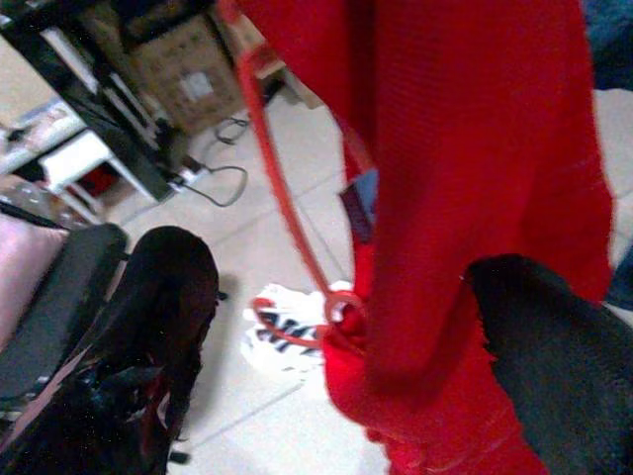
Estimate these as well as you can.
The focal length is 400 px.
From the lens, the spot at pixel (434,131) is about 7 cm away.
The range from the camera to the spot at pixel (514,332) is 8 cm.
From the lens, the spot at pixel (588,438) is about 6 cm away.
